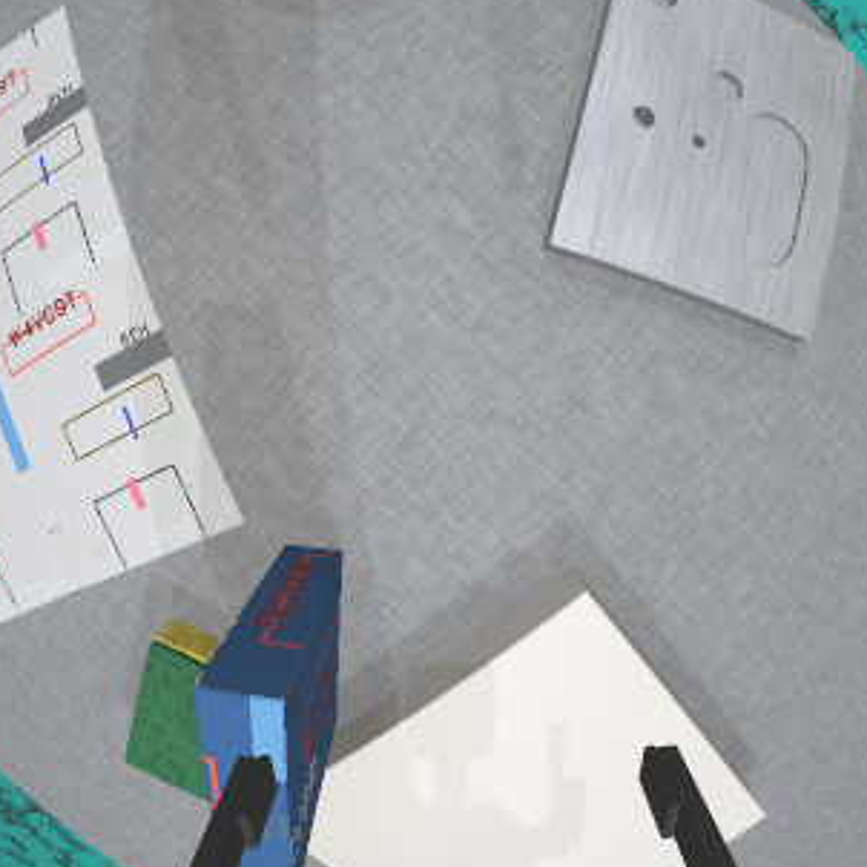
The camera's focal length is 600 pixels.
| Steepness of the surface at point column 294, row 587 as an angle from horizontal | 90 deg |
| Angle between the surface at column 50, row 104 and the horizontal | 0 deg |
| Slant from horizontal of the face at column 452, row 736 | 0 deg |
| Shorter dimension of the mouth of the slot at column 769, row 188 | 3.8 cm |
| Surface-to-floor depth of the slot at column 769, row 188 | 0.3 cm |
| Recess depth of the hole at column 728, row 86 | 0.5 cm |
